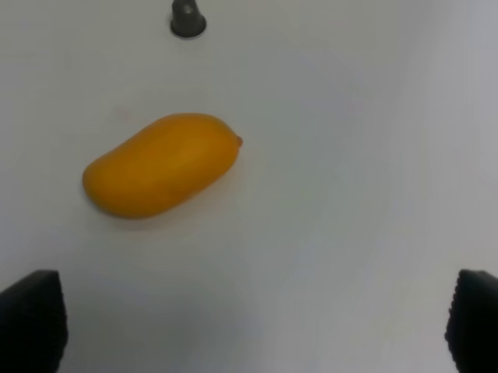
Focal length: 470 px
Question: In the real world, how long is the orange mango at 162,163?
[1] 11 centimeters
[2] 21 centimeters
Answer: 1

Question: In the real world, how wide is the orange mango at 162,163?
[1] 6 centimeters
[2] 10 centimeters
[3] 16 centimeters
Answer: 1

Question: Identify the one closer to the camera: the grey knob at 187,19 or the orange mango at 162,163.
[1] the grey knob
[2] the orange mango
Answer: 2

